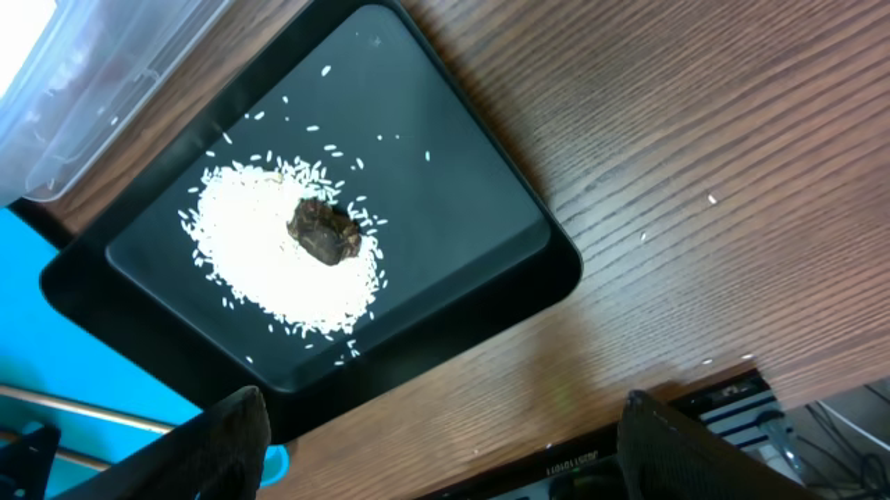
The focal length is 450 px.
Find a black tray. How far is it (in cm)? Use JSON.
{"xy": [480, 263], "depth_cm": 28.5}
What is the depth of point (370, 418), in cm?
37.1
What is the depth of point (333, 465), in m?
0.408
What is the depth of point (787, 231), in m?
0.264
